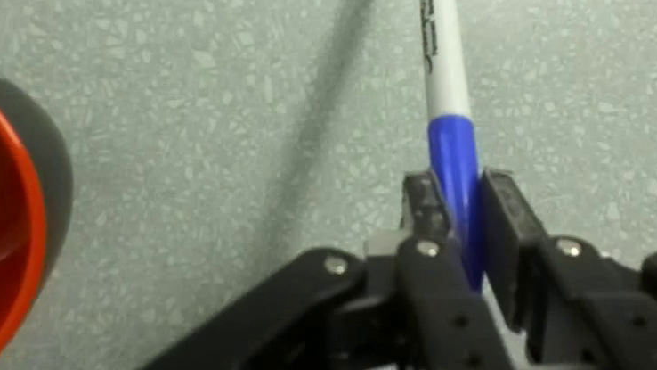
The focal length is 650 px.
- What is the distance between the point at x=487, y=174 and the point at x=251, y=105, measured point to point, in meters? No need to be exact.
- 0.10 m
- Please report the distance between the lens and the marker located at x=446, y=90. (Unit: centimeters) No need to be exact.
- 18 cm
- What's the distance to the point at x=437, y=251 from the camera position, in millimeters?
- 127 mm
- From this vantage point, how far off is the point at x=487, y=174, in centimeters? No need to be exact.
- 17 cm
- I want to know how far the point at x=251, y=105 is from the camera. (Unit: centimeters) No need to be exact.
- 24 cm
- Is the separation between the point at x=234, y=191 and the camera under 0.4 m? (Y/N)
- Y
